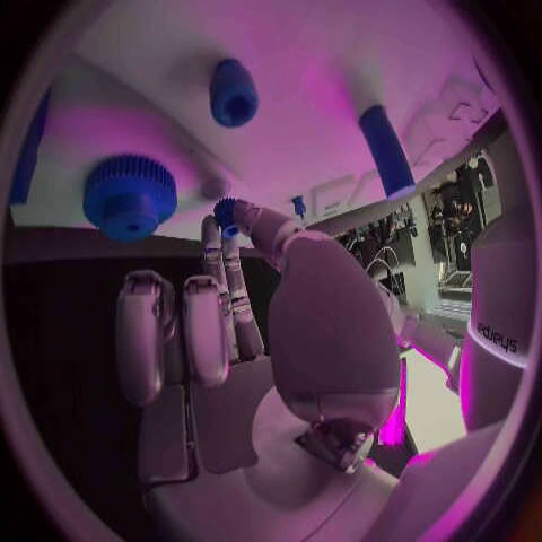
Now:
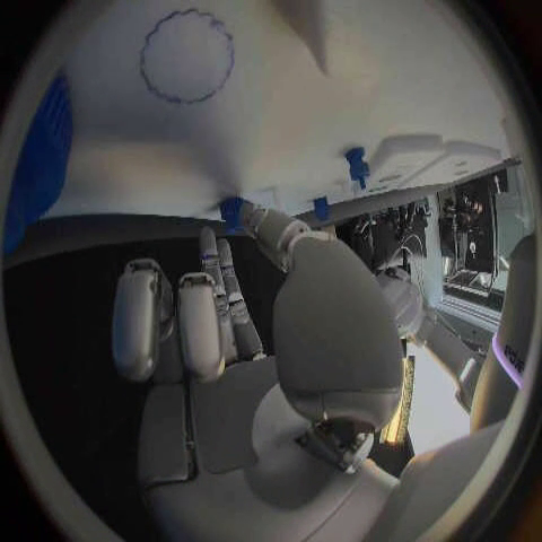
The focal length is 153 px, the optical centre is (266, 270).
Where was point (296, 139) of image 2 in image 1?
[258, 201]
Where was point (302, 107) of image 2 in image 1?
[256, 191]
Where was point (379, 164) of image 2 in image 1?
[315, 200]
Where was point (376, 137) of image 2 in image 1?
[304, 189]
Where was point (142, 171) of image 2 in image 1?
[186, 218]
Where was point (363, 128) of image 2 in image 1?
[292, 188]
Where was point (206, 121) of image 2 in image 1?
[217, 201]
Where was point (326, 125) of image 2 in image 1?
[271, 193]
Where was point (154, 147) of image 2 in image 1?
[195, 209]
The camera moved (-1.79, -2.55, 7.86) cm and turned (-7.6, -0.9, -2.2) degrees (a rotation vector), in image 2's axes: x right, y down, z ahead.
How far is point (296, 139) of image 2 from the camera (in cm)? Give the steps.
In image 1: (258, 201)
Lens distortion: too large to triangulate
Depth ≈ 6.4 cm
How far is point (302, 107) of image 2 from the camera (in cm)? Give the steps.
In image 1: (256, 191)
Lens distortion: too large to triangulate
Depth ≈ 4.5 cm
